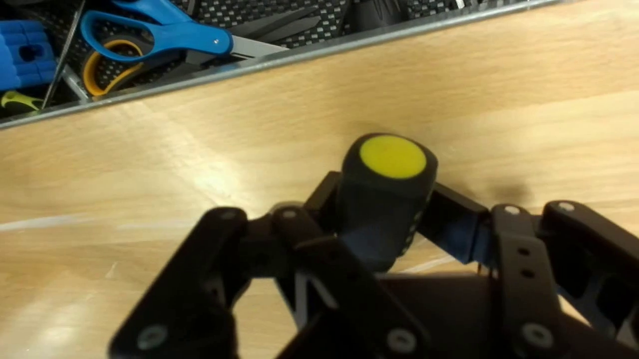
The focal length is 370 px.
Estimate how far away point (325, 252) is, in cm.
9.3
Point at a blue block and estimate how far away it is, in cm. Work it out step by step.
Pixel: (17, 64)
Edge pixels: (28, 20), (28, 87)
Span in the image = 87 − 20 = 67 px
True span ≈ 5.1 cm
Distance from the camera = focal length × true span ÷ span in the image = 370 × 5.1 ÷ 67 = 28.2 cm
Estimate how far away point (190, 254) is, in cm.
9.8
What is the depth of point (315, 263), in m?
0.088
